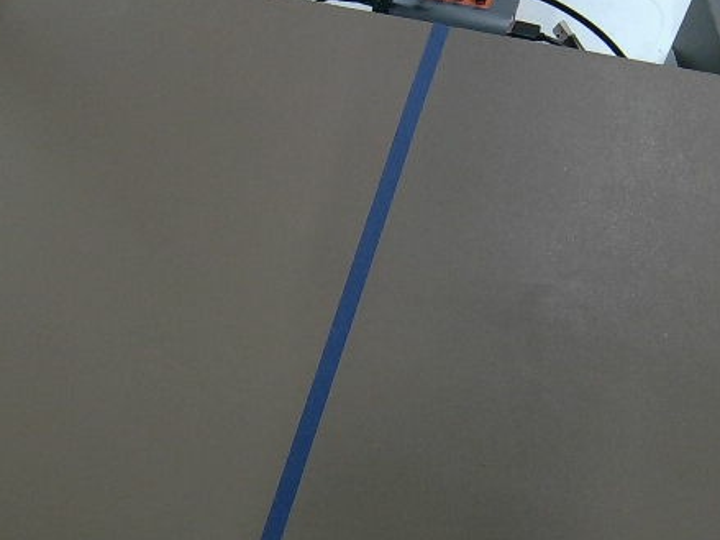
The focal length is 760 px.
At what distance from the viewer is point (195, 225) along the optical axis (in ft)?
1.403

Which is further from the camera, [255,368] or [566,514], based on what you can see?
[255,368]

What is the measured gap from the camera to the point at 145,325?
413mm

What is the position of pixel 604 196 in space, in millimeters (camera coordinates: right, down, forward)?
(130, -39, 403)

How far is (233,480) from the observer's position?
0.381 metres

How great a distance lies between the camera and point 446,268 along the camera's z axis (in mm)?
402

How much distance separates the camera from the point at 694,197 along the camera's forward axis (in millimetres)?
396

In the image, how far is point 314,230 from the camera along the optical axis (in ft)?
1.370

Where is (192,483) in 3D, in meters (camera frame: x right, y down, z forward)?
(-0.086, 0.109, 0.383)

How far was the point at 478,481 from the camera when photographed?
0.366 metres

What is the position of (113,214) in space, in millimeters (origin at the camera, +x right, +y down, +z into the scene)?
(-141, -32, 436)

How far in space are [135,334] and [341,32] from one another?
212mm

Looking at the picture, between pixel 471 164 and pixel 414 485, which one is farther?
pixel 471 164

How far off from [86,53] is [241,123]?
0.114 metres

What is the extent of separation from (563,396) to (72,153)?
311 mm

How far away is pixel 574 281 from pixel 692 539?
13.5 centimetres

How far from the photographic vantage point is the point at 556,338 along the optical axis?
15.07 inches

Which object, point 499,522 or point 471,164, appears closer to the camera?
point 499,522

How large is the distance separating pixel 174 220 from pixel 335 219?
9.2 centimetres

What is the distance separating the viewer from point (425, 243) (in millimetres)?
407

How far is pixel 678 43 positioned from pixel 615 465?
0.308 meters
